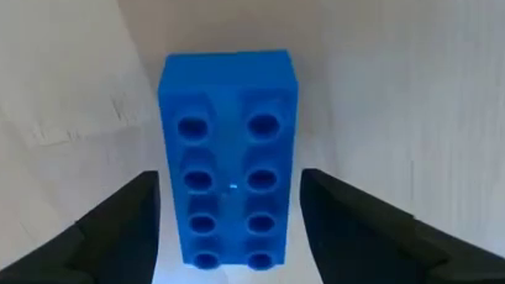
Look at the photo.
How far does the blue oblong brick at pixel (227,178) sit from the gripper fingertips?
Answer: 0.3 inches
